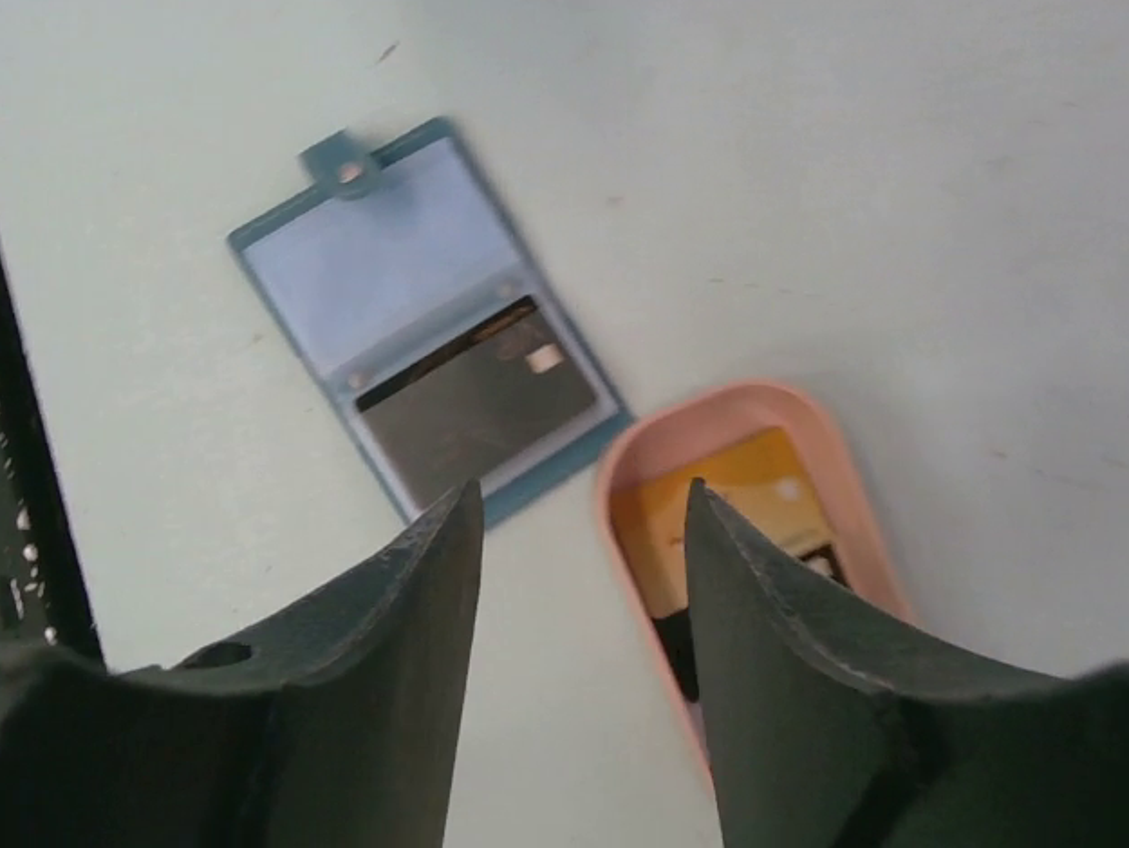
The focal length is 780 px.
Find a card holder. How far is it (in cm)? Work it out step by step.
Position in the image: (389, 268)
Edge pixels: (316, 147), (533, 497)
Apparent size = sqrt((533 - 316)^2 + (497 - 147)^2) = 412 px
True size: about 16.4 cm
Depth = focal length * true size / apparent size = 780 * 16.4 / 412 = 31.0 cm
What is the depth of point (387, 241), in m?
0.318
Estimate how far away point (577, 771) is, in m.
0.327
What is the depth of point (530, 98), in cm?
33.9
